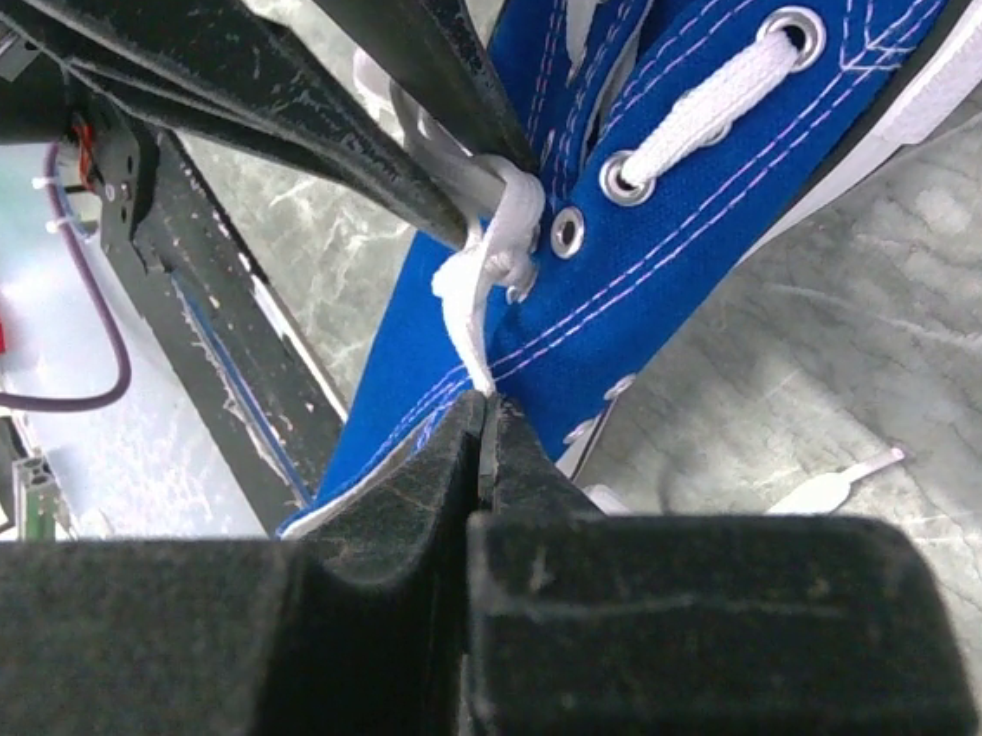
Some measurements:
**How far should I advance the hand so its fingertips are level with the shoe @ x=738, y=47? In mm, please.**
23 millimeters

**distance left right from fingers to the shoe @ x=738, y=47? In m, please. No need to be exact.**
right: 0.04 meters

